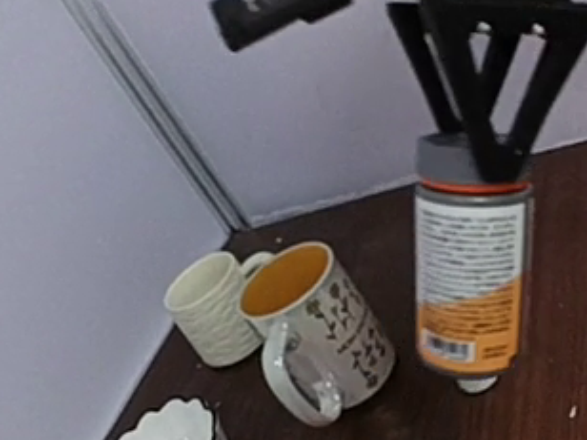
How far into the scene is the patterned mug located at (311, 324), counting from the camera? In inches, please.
Approximately 18.4 in
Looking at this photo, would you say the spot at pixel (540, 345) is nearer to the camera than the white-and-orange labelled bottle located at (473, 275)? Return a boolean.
False
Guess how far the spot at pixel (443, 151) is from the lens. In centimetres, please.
Approximately 25.4 cm
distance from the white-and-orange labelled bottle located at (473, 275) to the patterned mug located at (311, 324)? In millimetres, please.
Approximately 225 mm
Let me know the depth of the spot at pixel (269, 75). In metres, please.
Approximately 0.845 m
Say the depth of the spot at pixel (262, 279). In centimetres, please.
Approximately 53.0 cm
